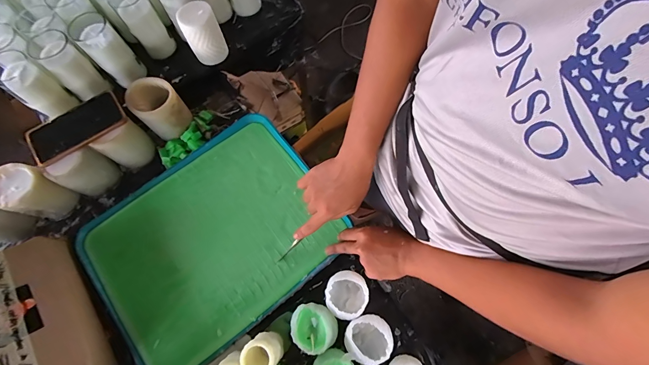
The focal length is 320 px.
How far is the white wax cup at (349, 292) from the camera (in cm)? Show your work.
Edges: (346, 270), (346, 320)
Real span across the line of sight ≈ 8.7 cm
Span in pixels = 320 − 270 = 50 px
Distance from the camera = focal length × real span ÷ span in pixels = 320 × 8.7 ÷ 50 = 55.7 cm
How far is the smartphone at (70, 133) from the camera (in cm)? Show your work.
Edges: (31, 151), (121, 106)
Real span across the line of sight ≈ 17.8 cm
Span in pixels = √((121 − 31)² + (151 − 106)²) = 101 px
Distance from the camera = focal length × real span ÷ span in pixels = 320 × 17.8 ÷ 101 = 56.4 cm
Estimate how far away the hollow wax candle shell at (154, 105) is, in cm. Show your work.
Edges: (132, 82), (185, 129)
Real span across the line of sight ≈ 14.1 cm
Span in pixels = √((185 − 132)² + (129 − 82)²) = 71 px
Distance from the camera = focal length × real span ÷ span in pixels = 320 × 14.1 ÷ 71 = 63.5 cm
